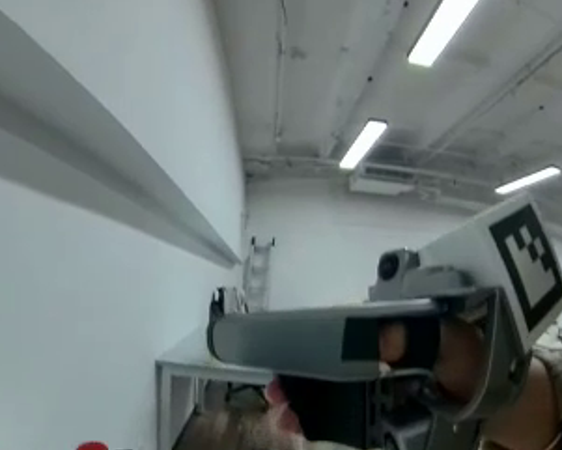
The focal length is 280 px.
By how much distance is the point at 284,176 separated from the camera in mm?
4883

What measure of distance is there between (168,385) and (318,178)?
426.6cm

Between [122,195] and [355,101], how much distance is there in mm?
3028

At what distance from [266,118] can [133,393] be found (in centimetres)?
320.1

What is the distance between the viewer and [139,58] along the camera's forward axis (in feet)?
2.119

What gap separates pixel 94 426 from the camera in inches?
20.98

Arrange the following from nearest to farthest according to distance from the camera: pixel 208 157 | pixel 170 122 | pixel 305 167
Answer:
pixel 170 122 → pixel 208 157 → pixel 305 167

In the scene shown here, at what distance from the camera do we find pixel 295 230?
4.739 meters

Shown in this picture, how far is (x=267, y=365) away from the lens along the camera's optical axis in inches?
4.53

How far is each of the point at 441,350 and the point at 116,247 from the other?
896mm

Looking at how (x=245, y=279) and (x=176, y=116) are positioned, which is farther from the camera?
(x=245, y=279)

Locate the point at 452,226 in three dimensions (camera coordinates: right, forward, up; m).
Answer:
(3.000, 4.986, 0.104)

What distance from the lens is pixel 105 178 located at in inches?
29.21

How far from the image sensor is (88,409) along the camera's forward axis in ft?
1.724

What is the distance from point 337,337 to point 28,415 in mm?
632

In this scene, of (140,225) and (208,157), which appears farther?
(208,157)

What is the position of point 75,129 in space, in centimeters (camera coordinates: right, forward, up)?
(-42.6, 53.1, 24.2)

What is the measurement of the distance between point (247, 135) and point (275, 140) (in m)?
0.356

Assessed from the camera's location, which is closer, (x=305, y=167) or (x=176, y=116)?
(x=176, y=116)

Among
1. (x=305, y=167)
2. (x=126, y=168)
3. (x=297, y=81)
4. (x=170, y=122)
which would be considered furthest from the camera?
(x=305, y=167)

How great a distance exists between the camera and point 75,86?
0.402 metres

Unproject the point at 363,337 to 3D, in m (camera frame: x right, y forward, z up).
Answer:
(0.036, 0.115, -0.045)

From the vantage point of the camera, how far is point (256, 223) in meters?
4.713
